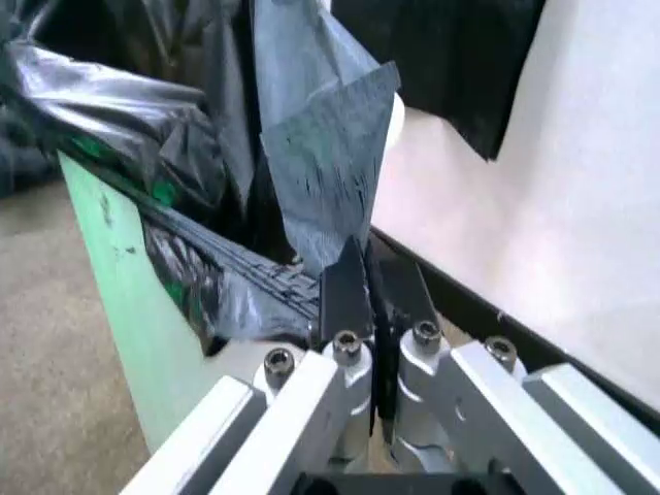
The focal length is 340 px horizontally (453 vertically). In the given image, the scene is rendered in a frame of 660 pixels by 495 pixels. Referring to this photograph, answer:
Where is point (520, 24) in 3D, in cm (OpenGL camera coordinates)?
(18.4, 16.2, -31.8)

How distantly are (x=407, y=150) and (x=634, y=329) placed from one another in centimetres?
31.3

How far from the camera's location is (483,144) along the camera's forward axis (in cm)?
36.5

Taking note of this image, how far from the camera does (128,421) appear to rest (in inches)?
14.15

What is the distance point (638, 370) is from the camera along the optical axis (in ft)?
1.233

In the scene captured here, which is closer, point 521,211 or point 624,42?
point 624,42

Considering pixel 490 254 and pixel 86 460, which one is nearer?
pixel 86 460

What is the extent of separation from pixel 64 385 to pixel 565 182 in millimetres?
595

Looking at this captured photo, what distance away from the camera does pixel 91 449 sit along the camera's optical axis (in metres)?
0.335

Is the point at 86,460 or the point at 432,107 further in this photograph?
the point at 432,107

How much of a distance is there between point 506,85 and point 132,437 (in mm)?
467

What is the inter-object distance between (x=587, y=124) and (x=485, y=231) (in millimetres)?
145

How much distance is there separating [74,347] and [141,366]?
0.254m

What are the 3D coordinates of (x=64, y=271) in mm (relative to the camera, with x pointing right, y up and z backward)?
(-396, -23, -507)

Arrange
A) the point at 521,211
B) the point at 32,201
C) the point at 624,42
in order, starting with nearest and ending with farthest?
the point at 624,42 < the point at 521,211 < the point at 32,201

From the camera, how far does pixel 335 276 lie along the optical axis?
112 millimetres

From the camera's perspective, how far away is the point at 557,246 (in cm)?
40.2

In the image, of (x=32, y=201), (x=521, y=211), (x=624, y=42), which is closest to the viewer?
(x=624, y=42)

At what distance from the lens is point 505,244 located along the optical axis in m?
0.445

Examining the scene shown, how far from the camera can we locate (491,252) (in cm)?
46.0

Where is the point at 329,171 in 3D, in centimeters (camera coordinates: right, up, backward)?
(0.1, 2.2, -12.7)

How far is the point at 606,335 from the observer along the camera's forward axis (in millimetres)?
388

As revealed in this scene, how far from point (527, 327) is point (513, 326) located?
0.017m
